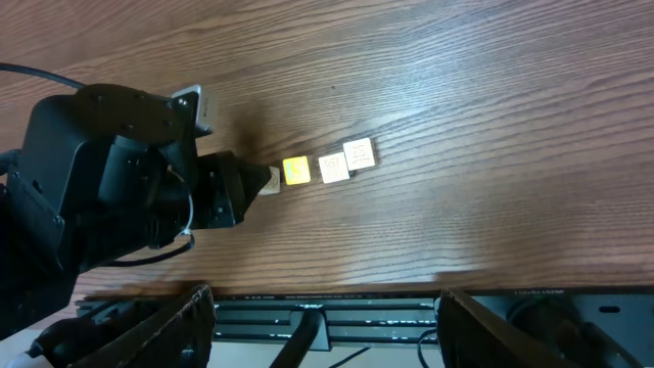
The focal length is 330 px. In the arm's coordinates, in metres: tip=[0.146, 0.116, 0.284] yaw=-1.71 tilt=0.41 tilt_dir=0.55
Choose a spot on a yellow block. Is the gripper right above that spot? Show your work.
Yellow block: pixel (296, 164)
Spot straight below the gripper: (395, 184)
Offset right in the picture ≈ -0.109 m
Offset up in the picture ≈ 0.022 m
Picture right, in the arm's axes = (cos(yaw), sin(yaw)) = (cos(-1.71), sin(-1.71)) = (-0.139, -0.990)
Picture up, in the arm's axes = (-sin(yaw), cos(yaw)) = (0.990, -0.139)
Move = offset right × picture right + offset up × picture up = -0.109 × (-0.139, -0.990) + 0.022 × (0.990, -0.139) = (0.037, 0.105) m
Target = tip + move = (0.146, 0.116) + (0.037, 0.105) = (0.183, 0.221) m
Distance to move = √(0.037² + 0.105²) = 0.111 m
Lined up (within 0.02 m)? 0.111 ≥ 0.02, so no
